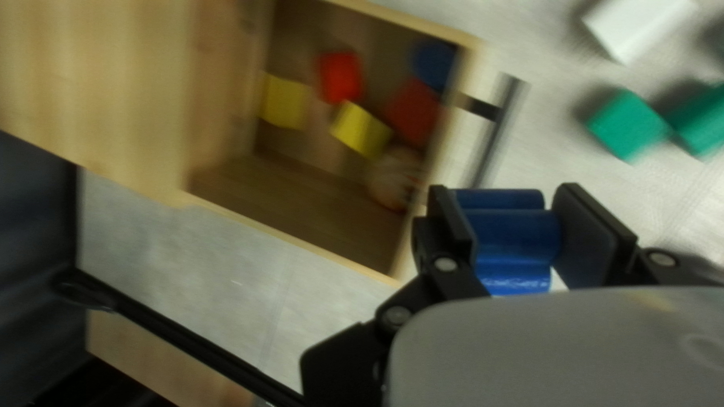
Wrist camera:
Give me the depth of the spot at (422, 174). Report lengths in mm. 348 mm
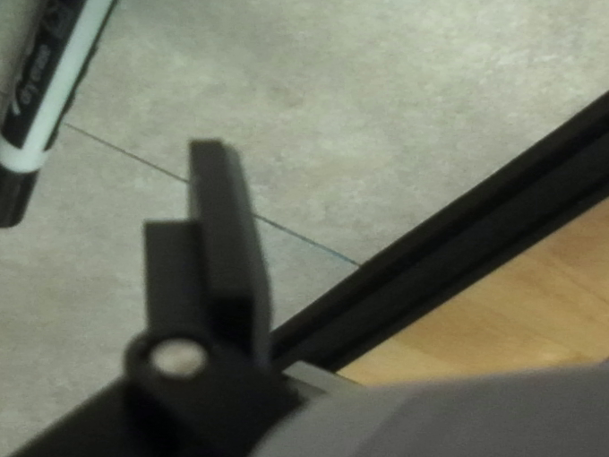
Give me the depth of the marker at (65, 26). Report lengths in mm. 230 mm
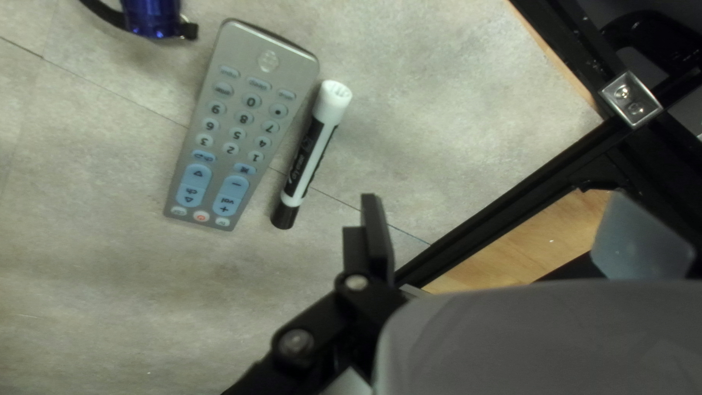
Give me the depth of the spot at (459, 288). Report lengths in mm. 400 mm
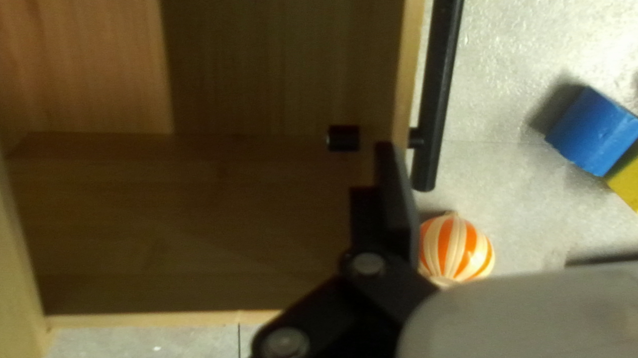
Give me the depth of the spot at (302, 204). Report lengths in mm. 246 mm
